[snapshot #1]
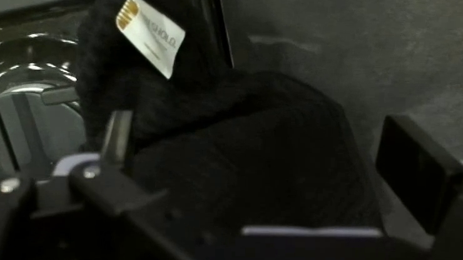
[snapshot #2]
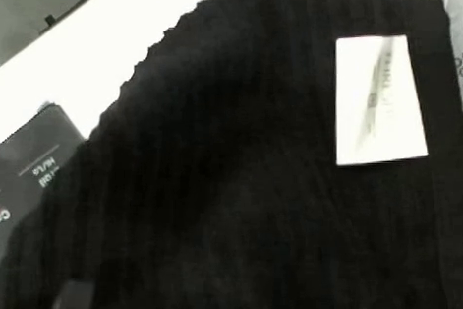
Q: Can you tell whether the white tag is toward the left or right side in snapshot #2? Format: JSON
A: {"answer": "right"}
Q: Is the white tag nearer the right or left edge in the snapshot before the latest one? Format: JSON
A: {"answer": "left"}
